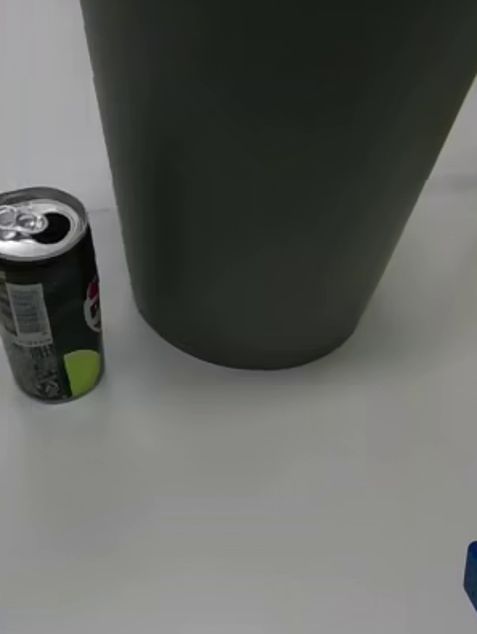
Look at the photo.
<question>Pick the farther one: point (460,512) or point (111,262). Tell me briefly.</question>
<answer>The more distant is point (111,262).</answer>
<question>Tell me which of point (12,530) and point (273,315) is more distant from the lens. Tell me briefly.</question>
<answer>Probably point (273,315).</answer>
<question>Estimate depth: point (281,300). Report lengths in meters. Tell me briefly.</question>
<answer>0.333 meters or so.</answer>
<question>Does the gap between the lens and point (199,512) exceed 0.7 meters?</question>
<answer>nope</answer>
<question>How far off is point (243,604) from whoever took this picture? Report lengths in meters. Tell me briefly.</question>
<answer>About 0.278 meters.</answer>
